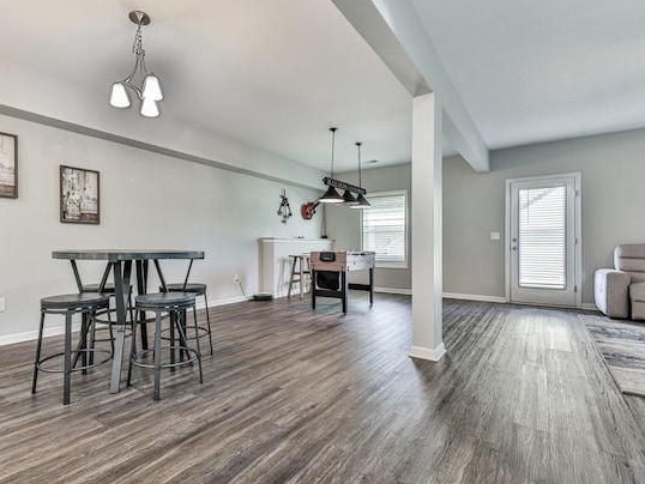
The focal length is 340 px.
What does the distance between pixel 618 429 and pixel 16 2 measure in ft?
15.0

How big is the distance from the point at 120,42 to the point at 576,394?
4.28m

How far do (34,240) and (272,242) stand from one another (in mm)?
3339

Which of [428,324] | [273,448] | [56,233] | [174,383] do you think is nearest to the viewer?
[273,448]

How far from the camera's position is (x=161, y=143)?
4340mm

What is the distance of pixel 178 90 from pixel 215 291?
2910 mm

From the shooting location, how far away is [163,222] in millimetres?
4591

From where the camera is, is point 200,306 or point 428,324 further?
point 200,306

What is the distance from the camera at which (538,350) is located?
317 centimetres

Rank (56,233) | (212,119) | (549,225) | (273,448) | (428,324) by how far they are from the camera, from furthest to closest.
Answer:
(549,225) > (212,119) > (56,233) > (428,324) > (273,448)

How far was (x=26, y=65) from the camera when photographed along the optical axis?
318 cm

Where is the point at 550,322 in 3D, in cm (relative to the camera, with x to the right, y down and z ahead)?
(289, 103, 431)

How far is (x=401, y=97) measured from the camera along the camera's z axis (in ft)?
12.9

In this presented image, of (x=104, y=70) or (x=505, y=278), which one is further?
(x=505, y=278)

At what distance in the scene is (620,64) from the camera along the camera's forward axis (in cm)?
326

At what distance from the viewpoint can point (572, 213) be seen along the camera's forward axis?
532cm

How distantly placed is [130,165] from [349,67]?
2.93 m

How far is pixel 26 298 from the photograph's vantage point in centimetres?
336

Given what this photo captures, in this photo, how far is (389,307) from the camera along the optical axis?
17.5ft

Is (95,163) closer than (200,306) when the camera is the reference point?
Yes

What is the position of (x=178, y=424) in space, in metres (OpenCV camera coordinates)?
(-0.79, 1.00, 1.80)

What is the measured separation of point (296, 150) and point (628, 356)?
506 centimetres

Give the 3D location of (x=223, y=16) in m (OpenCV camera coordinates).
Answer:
(-0.72, -1.63, 2.51)
